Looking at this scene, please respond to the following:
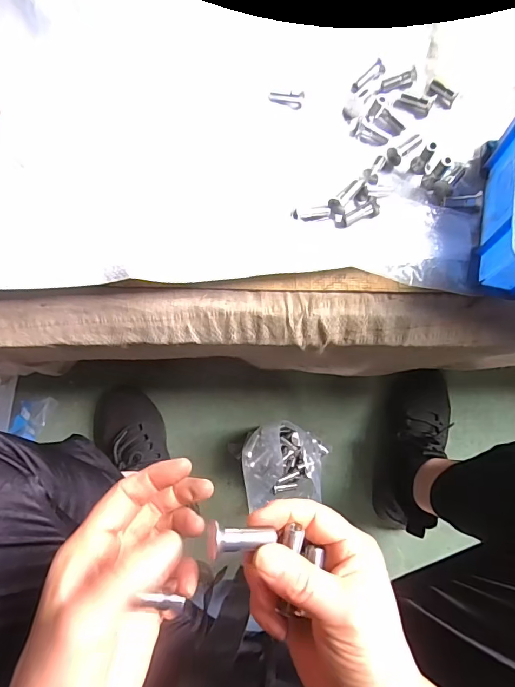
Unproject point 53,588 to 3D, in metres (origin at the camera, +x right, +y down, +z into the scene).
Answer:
(-0.097, 0.117, 0.197)

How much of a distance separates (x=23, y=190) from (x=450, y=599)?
1.594 feet

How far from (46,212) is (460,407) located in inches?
24.98

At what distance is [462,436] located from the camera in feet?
2.152

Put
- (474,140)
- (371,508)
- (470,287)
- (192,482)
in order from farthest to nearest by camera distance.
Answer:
(371,508)
(474,140)
(470,287)
(192,482)

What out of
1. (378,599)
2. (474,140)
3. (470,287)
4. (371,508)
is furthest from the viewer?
(371,508)

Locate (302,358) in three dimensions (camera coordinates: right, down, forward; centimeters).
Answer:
(6.2, 2.1, 57.4)

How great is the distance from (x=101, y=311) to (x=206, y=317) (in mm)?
100

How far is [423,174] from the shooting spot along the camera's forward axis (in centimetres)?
41.2

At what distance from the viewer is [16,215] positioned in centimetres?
35.6

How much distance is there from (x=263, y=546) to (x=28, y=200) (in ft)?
1.102

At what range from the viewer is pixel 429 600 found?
1.106 ft

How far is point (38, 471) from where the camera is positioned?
0.356 meters

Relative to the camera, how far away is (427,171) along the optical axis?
16.16 inches

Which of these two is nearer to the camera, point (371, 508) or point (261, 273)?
point (261, 273)

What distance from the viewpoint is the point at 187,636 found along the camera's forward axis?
13.64 inches

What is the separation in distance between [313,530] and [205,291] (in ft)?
0.777

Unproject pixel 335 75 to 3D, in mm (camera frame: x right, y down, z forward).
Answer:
(81, -281, 433)

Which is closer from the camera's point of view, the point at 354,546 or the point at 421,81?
the point at 354,546

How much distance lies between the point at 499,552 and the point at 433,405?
0.249 metres

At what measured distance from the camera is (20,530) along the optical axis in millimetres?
304

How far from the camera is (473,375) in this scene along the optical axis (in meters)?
0.670
